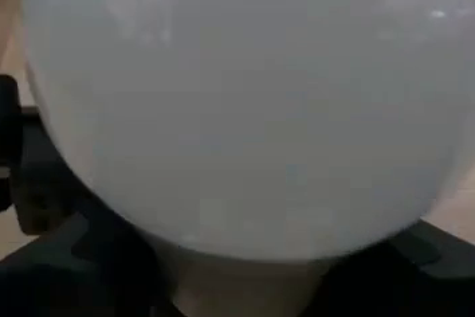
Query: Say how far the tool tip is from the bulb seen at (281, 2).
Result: 7.0 centimetres
